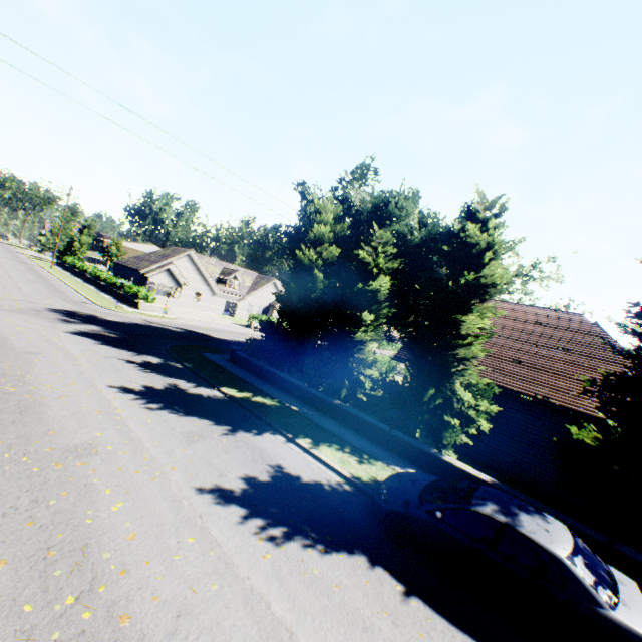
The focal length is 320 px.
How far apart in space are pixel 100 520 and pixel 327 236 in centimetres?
1521

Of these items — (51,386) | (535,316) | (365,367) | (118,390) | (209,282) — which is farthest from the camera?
(209,282)

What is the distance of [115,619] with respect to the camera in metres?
4.15

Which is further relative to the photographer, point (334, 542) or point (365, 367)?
point (365, 367)

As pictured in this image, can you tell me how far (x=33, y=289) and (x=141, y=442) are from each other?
26.4 m

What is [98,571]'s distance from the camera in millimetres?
4707

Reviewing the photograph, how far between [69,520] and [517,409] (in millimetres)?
14634

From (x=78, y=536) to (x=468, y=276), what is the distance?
1230cm

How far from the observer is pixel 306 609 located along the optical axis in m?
5.00

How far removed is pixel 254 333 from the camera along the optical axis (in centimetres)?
3597

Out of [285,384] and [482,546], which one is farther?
[285,384]

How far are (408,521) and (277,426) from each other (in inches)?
225

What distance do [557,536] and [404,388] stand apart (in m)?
6.46

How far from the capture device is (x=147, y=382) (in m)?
12.6

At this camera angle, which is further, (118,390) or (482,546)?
(118,390)

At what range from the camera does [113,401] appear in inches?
402

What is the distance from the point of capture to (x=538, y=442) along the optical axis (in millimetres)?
12656

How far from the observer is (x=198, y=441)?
30.0ft

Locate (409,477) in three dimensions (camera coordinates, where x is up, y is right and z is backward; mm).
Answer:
(-3985, 2254, -8148)

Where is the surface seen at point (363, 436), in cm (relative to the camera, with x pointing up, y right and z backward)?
(-465, 171, -1288)

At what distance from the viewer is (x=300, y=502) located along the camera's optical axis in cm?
768

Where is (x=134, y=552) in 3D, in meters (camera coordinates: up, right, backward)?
(-3.73, -3.00, -5.17)

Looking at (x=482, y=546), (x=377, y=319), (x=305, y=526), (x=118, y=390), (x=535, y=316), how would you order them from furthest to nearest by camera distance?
(x=535, y=316) → (x=377, y=319) → (x=118, y=390) → (x=305, y=526) → (x=482, y=546)
